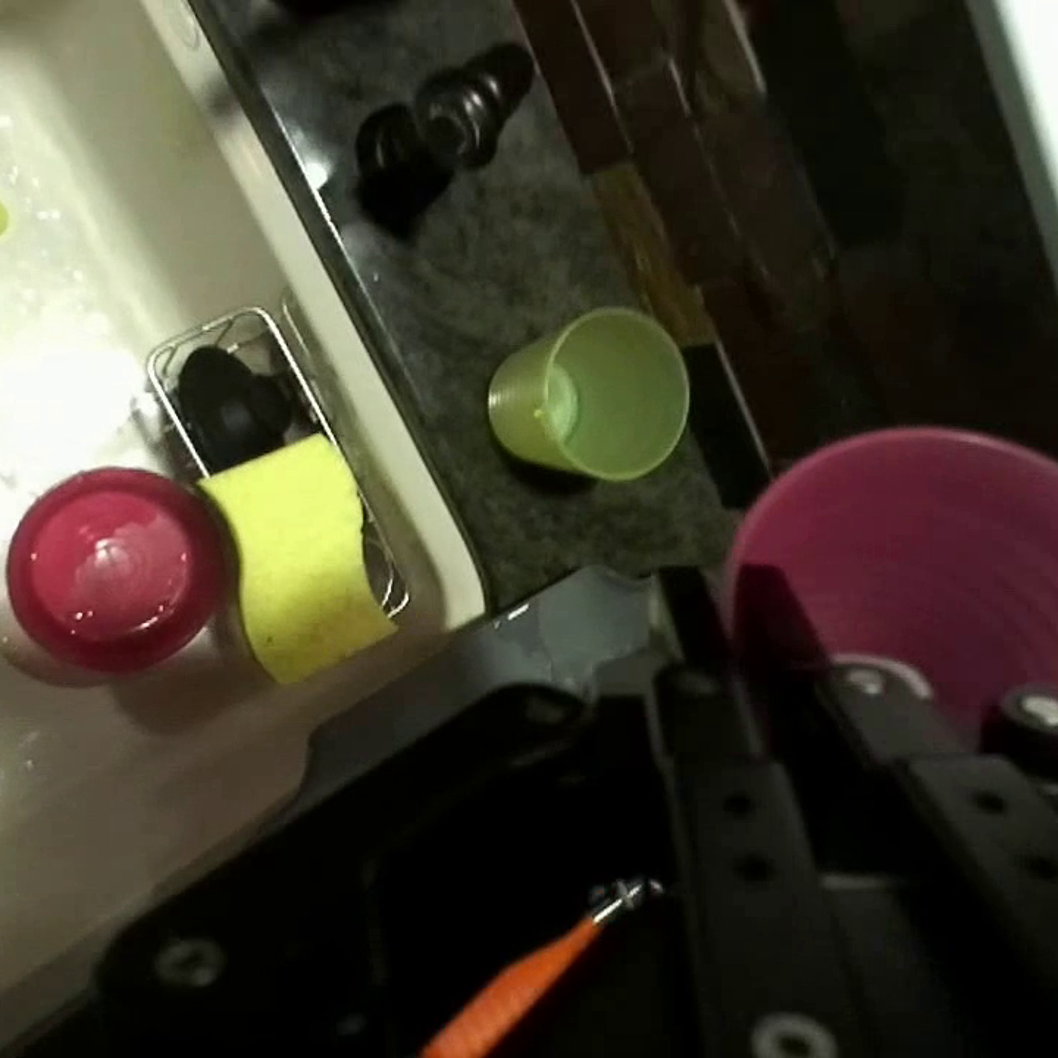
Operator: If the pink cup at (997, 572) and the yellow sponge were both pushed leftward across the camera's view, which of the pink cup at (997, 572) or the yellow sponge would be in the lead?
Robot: the yellow sponge
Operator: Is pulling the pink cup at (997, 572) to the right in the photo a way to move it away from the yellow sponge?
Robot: yes
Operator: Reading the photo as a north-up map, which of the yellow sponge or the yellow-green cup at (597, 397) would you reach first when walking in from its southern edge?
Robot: the yellow sponge
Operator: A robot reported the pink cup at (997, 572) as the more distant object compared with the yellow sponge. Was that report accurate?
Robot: no
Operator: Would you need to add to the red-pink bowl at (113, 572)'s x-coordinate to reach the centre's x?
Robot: yes
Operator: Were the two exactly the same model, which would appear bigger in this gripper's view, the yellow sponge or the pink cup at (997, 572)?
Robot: the pink cup
